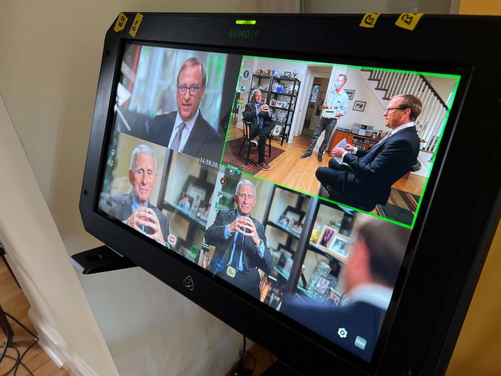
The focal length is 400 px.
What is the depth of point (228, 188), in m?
0.454
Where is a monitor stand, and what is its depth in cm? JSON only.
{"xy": [100, 261], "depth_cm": 59.7}
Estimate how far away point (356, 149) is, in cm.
37.1
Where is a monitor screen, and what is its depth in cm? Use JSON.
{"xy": [279, 175], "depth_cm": 41.7}
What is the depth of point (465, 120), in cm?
31.7
